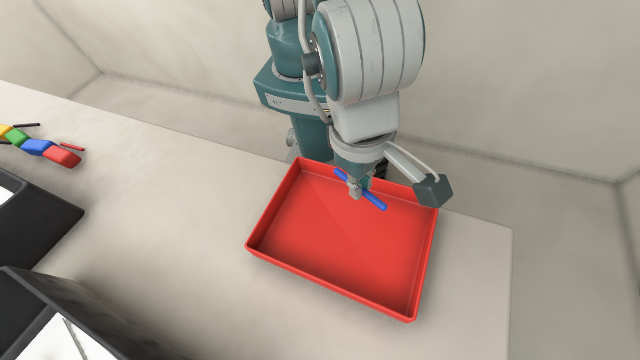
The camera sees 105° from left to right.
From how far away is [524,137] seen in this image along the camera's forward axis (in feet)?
4.012

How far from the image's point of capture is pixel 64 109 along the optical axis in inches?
33.42

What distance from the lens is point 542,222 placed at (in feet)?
3.821

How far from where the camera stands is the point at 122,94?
221.9cm

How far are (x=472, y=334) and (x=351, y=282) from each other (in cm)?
19.2

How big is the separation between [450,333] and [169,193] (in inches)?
24.90

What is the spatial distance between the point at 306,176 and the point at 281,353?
33.2cm

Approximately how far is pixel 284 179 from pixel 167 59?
1.971 metres

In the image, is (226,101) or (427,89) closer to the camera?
(427,89)

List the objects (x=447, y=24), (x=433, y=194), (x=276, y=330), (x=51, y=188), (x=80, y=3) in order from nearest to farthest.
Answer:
(x=433, y=194) → (x=276, y=330) → (x=51, y=188) → (x=447, y=24) → (x=80, y=3)

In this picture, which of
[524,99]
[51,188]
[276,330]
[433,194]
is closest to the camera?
[433,194]

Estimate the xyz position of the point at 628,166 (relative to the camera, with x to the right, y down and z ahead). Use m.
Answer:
(1.413, -0.062, 1.132)

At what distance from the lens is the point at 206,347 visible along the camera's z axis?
16.00 inches

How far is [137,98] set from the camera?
215.4cm

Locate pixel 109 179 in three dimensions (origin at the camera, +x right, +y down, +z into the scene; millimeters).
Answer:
(-547, -1, 642)

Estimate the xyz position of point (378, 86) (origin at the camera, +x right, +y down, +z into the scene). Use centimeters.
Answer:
(4.1, -6.6, 17.5)

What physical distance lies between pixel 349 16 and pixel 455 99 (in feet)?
4.173

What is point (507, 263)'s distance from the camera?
16.51 inches

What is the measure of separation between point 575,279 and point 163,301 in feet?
4.837

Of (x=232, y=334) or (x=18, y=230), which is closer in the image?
(x=232, y=334)

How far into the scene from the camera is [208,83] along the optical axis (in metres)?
1.914

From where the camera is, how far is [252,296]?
441 mm

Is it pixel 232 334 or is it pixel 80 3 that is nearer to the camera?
pixel 232 334
